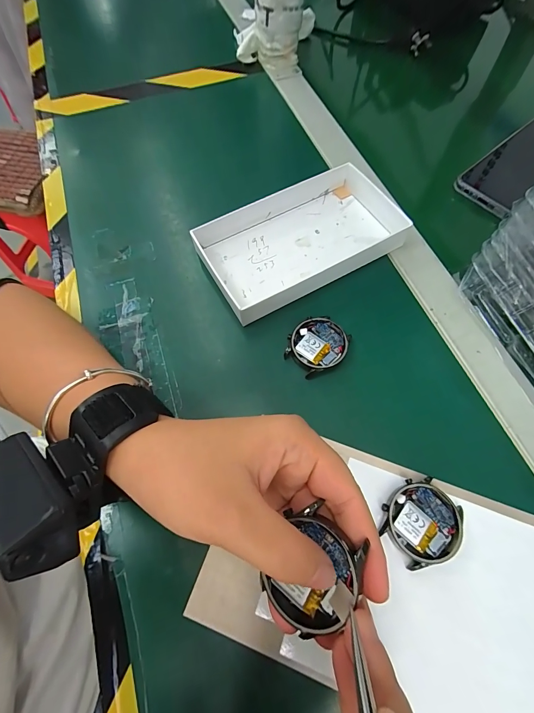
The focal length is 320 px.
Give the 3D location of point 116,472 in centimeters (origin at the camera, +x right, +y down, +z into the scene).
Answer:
(-7.2, 5.5, 15.4)

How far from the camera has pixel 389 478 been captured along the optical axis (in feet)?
0.735

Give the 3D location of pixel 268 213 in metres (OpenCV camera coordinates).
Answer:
(0.001, -0.140, 0.315)

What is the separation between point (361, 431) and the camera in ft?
0.957

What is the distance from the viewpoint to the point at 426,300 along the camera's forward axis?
0.925 feet

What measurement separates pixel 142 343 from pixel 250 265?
0.120m

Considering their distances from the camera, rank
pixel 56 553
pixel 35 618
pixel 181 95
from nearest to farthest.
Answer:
pixel 56 553 < pixel 35 618 < pixel 181 95

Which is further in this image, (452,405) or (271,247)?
(271,247)

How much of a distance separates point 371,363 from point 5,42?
4.208 ft

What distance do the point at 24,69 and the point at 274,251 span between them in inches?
45.25

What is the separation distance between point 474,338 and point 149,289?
0.282 meters

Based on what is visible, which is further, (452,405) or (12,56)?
(12,56)

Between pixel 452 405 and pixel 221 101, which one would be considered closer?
pixel 452 405

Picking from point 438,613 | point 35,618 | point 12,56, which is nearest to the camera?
point 438,613

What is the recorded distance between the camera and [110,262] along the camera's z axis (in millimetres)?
307

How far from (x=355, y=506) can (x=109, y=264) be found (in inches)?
11.53

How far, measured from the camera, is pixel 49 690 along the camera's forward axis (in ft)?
0.842

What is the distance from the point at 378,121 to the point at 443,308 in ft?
1.617

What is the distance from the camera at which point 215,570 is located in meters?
0.204

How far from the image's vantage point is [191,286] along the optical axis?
0.296 metres

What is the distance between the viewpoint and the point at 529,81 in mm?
582

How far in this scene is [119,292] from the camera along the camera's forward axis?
29.2 centimetres

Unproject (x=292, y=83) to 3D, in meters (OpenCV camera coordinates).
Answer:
(0.036, -0.377, 0.446)
